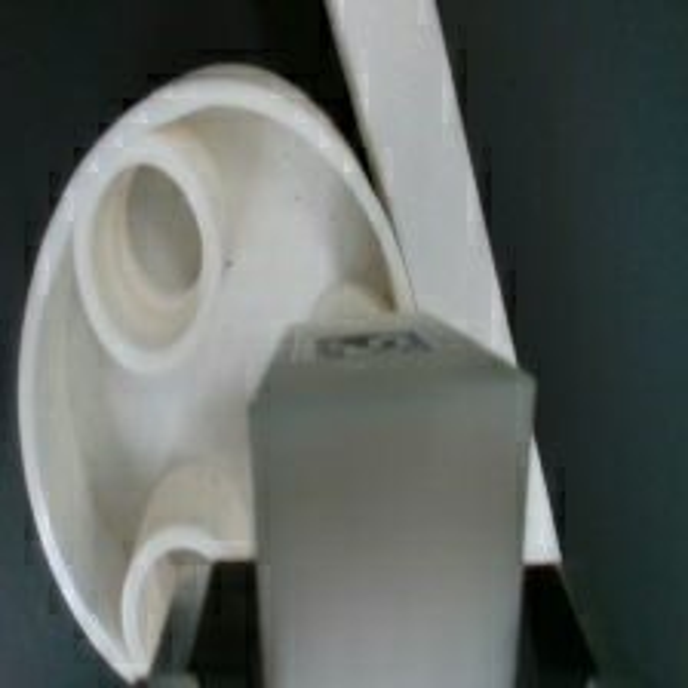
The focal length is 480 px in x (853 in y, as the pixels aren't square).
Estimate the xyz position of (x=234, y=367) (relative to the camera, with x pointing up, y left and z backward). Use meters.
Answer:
(-0.005, 0.034, -0.145)

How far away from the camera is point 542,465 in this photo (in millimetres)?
174

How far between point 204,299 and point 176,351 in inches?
0.40

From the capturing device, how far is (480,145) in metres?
0.150

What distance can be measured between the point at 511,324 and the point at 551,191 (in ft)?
0.088

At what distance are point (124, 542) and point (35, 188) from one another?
63 millimetres

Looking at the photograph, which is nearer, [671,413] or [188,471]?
[188,471]

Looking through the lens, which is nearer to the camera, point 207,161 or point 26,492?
point 207,161

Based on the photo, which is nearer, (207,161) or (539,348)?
(207,161)

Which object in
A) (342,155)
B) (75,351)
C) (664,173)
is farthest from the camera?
(664,173)

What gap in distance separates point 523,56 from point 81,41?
126 mm

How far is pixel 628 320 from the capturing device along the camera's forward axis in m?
0.168

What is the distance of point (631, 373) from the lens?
0.172 meters

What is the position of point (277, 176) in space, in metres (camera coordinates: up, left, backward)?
(0.025, 0.020, -0.135)

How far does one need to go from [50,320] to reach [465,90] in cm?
12.0

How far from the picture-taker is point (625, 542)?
0.607ft

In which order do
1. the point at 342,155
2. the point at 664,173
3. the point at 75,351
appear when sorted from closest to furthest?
the point at 342,155, the point at 75,351, the point at 664,173

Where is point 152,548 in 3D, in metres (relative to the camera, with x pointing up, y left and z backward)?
(-0.032, 0.053, -0.132)

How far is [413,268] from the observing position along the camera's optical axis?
124mm

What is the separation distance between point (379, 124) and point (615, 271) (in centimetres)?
9.7

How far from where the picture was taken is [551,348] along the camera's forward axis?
0.545ft

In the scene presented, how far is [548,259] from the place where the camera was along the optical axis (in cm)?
16.0

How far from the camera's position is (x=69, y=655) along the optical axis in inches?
6.46
